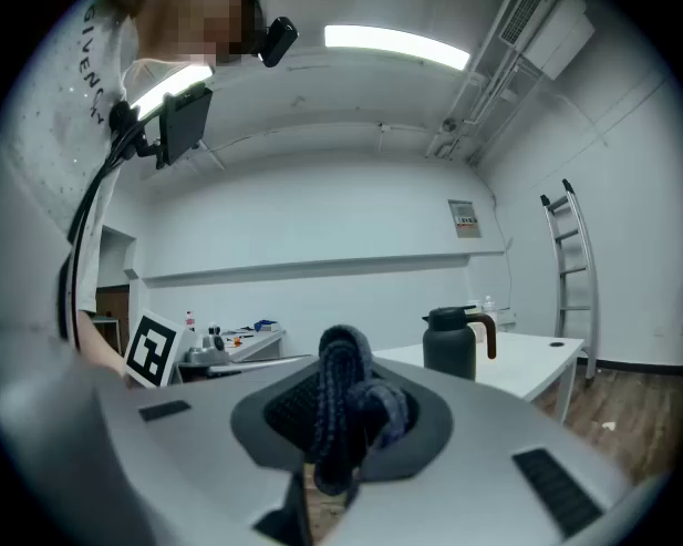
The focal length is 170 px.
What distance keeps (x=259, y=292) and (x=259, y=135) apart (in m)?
1.990

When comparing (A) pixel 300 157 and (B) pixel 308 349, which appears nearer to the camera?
(B) pixel 308 349

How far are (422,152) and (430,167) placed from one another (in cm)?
32.8

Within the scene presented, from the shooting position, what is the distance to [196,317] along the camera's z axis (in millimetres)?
1784

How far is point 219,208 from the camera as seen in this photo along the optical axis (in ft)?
6.296

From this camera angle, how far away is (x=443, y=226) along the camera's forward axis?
1.872 m

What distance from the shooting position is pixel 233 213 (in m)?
1.901

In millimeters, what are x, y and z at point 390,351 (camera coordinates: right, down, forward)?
(241, 390, 766)

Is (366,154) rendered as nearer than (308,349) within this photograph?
No

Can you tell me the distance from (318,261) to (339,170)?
4.163 ft

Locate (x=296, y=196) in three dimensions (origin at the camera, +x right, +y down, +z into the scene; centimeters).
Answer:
(-56.1, -94.6, 192.5)

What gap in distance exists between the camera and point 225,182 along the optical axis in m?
1.998

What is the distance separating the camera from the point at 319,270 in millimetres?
1894

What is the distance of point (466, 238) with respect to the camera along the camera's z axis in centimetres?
185.3

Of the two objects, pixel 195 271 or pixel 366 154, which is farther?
pixel 366 154

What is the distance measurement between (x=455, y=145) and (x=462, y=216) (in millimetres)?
1124

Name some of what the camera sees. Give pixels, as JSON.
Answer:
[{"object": "dark blue cloth", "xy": [343, 374]}]

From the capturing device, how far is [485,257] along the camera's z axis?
1.856 m
